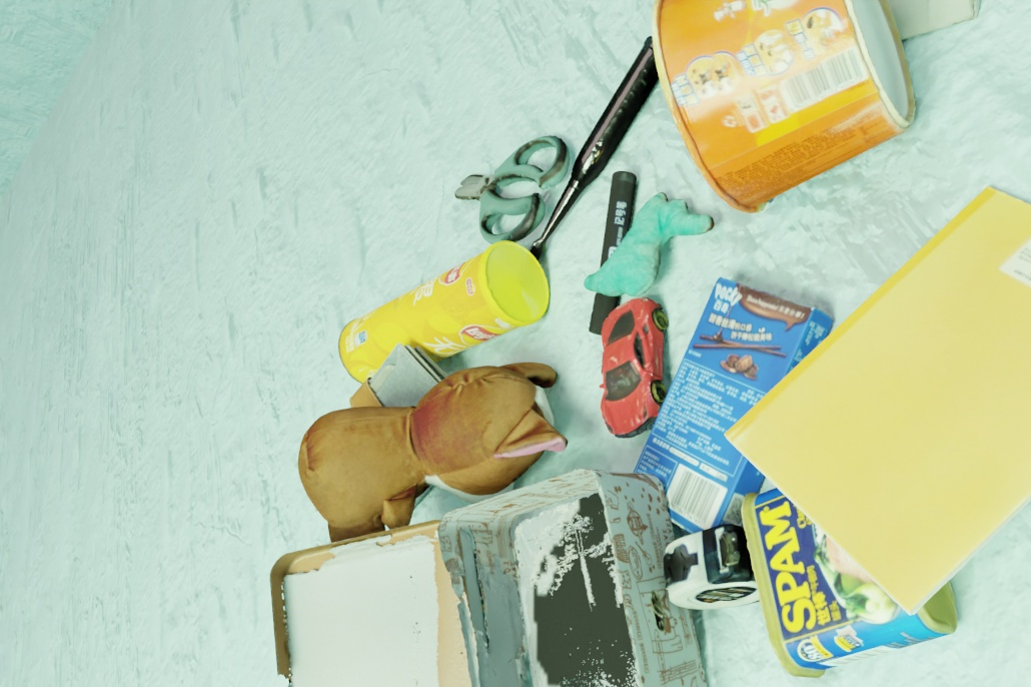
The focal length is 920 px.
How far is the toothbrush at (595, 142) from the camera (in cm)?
75.7
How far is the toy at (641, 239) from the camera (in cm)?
66.7
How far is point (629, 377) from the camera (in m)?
0.631
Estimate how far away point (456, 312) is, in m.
0.767
